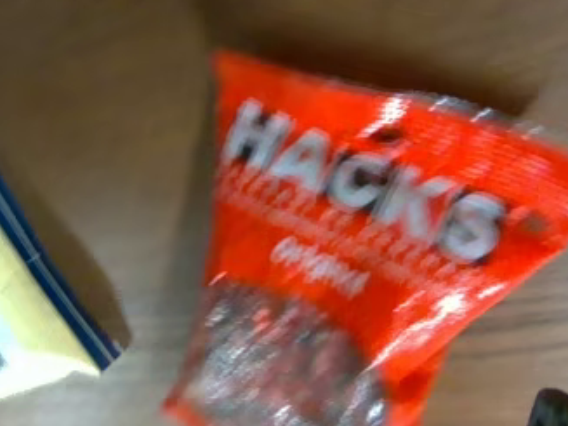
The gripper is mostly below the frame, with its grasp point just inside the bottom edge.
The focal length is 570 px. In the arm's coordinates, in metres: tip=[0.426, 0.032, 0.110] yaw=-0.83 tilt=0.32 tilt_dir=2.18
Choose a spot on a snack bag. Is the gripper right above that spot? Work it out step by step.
Snack bag: at (396, 207)
Spot straight below the gripper: (347, 222)
Offset right in the image: about 0.014 m
Offset up in the image: about 0.006 m
Image right, in the arm's axes = (cos(yaw), sin(yaw)) = (cos(-0.83), sin(-0.83)) = (0.675, -0.738)
Image up, in the arm's axes = (-sin(yaw), cos(yaw)) = (0.738, 0.675)
Move = offset right * image right + offset up * image up = 0.014 * (0.675, -0.738) + 0.006 * (0.738, 0.675) = (0.014, -0.006) m
Goal = tip + move = (0.426, 0.032) + (0.014, -0.006) = (0.440, 0.026) m
Distance to move = sqrt(0.014^2 + (-0.006)^2) = 0.015 m
Lined up (within 0.02 m)? 0.015 < 0.02, so yes
